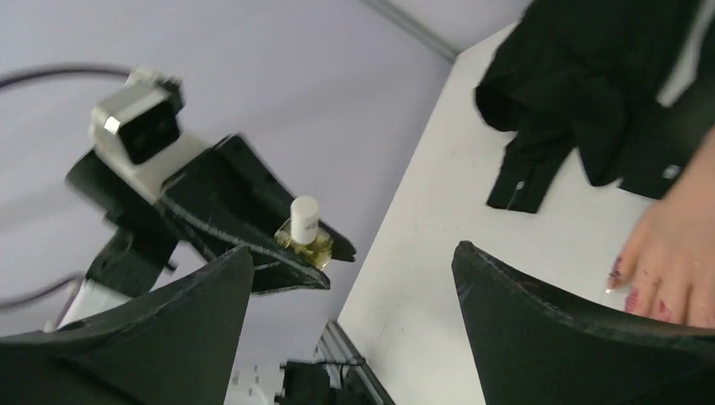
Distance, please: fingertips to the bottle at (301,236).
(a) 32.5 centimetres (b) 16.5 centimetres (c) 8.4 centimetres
c
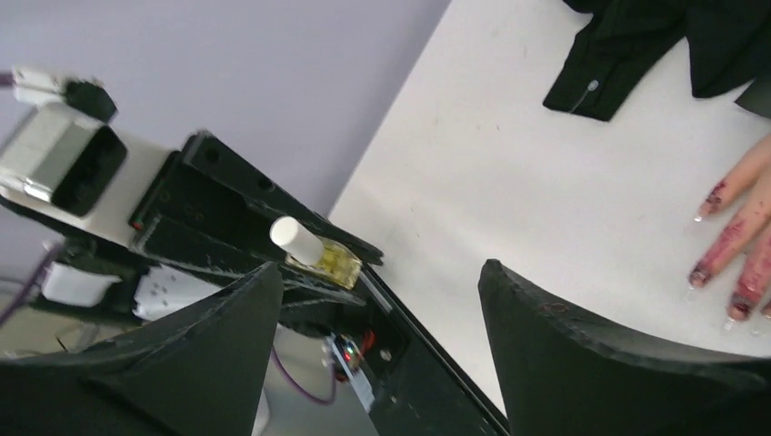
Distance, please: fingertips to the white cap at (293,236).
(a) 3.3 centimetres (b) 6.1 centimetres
b
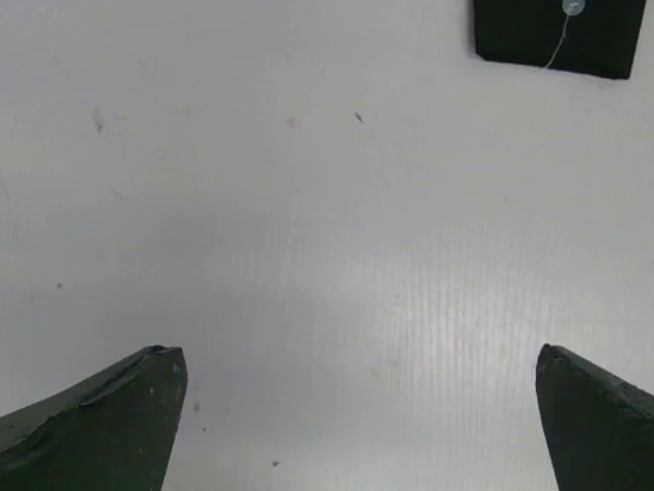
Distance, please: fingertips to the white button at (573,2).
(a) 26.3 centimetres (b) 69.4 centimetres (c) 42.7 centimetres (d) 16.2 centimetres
a
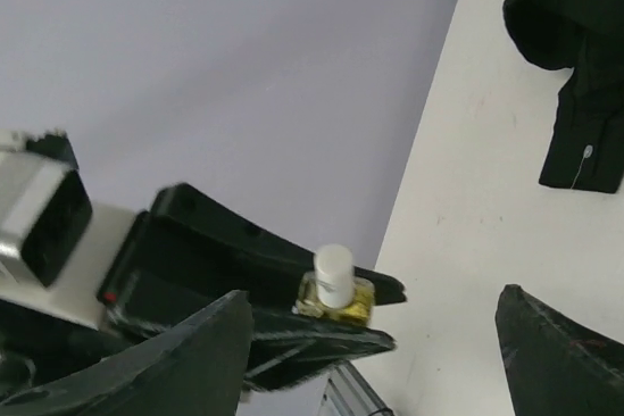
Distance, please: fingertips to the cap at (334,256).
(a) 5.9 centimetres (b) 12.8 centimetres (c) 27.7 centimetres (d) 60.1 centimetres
a
